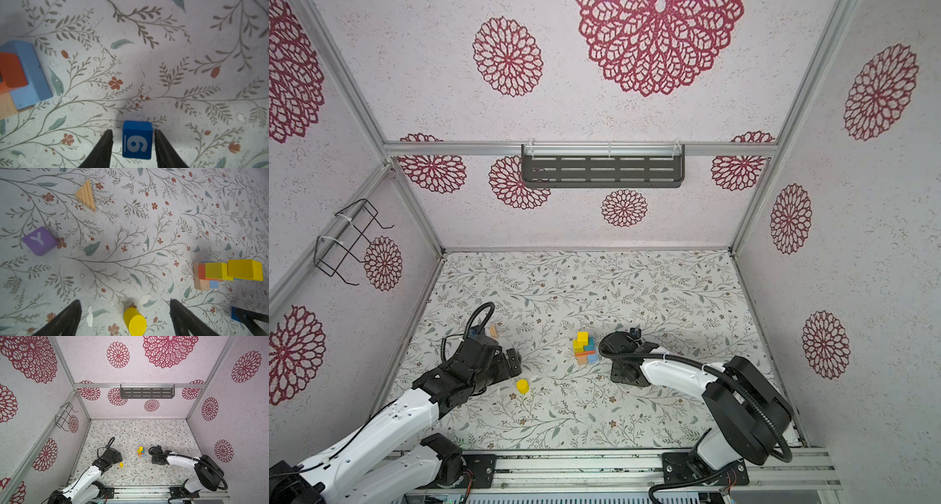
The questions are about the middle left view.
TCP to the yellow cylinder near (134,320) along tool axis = 2.3 cm.
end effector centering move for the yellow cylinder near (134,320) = Right 1.3 cm, down 6.7 cm.
